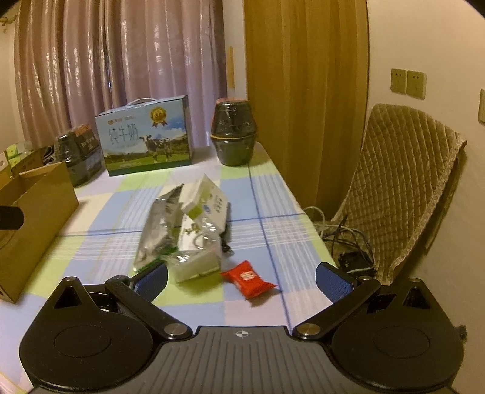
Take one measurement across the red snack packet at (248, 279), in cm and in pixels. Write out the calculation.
True size ≈ 3.2 cm
Edges: (238, 290), (256, 272)
Size in the image = √((256 - 238)² + (290 - 272)²) = 25 px
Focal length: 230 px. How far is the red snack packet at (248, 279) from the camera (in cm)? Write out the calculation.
Distance from the camera = focal length · true size / size in the image = 230 · 3.2 / 25 = 29.4 cm
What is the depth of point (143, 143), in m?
0.588
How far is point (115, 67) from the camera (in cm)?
114.9
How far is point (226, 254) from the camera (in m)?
0.348
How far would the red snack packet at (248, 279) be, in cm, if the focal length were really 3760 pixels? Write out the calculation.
Distance from the camera = focal length · true size / size in the image = 3760 · 3.2 / 25 = 481.3 cm
